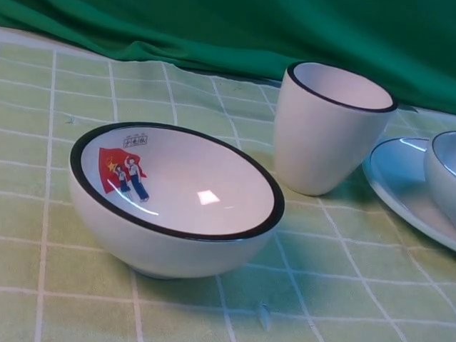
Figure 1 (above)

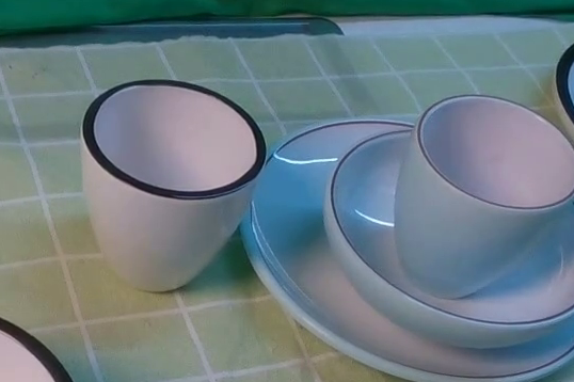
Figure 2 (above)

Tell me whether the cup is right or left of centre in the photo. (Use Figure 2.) left
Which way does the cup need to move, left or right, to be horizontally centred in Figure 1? left
